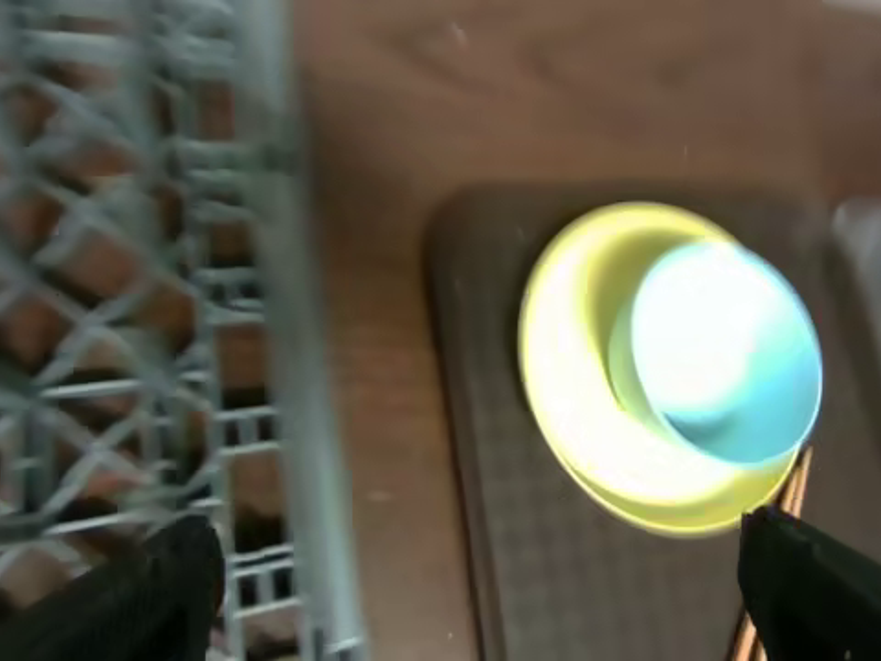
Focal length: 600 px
To move the blue bowl @ column 724, row 346 away from the middle of the image, do I slide it right or left?
[A] right
[B] left
Answer: A
After the wrist spins the camera 360 degrees about its viewing axis, where does the blue bowl @ column 724, row 346 appear, left or right?
[A] right
[B] left
Answer: A
